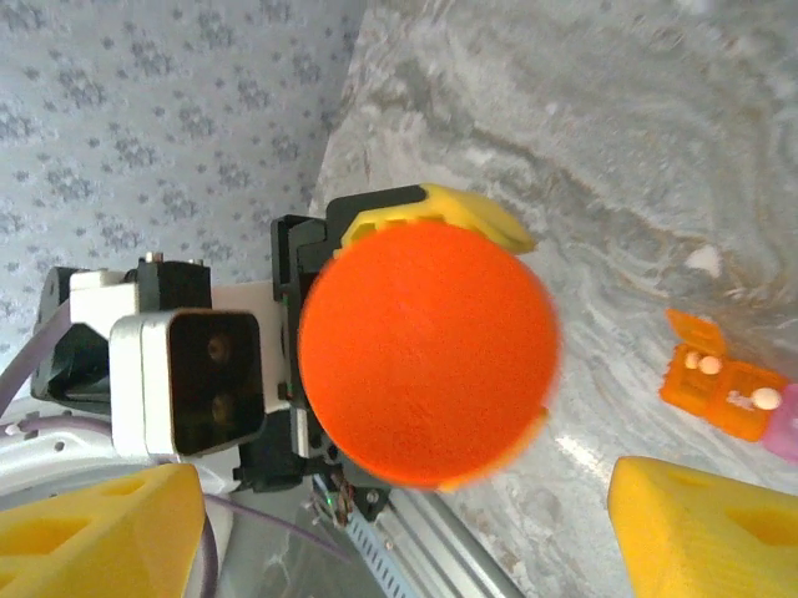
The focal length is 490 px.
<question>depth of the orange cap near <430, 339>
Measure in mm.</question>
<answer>85 mm</answer>
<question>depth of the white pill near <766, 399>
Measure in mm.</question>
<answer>255 mm</answer>
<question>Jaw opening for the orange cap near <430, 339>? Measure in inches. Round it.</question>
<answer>2 in</answer>
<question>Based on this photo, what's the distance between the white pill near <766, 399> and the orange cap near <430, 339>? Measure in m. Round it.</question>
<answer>0.26 m</answer>
